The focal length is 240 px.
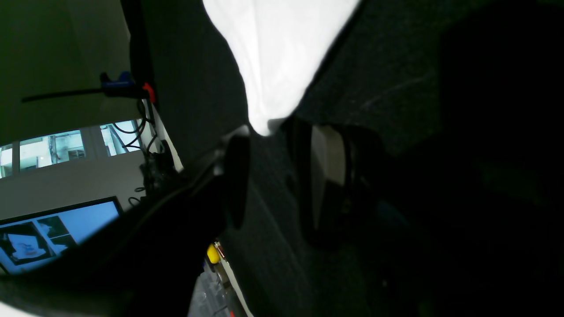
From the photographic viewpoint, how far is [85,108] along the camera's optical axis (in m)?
0.618

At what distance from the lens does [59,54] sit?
1.730 feet

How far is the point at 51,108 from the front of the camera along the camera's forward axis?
1.888 ft

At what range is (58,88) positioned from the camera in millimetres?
561

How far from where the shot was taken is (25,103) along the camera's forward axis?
53.9 centimetres

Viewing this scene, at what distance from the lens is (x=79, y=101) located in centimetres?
60.0

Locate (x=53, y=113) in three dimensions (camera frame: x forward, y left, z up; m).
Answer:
(0.583, 0.577, 0.119)

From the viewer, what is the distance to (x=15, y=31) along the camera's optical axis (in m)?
0.463

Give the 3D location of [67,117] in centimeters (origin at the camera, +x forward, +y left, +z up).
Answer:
(60.5, 56.2, 11.3)

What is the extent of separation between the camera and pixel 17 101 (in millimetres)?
529

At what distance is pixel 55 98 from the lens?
1.866 feet
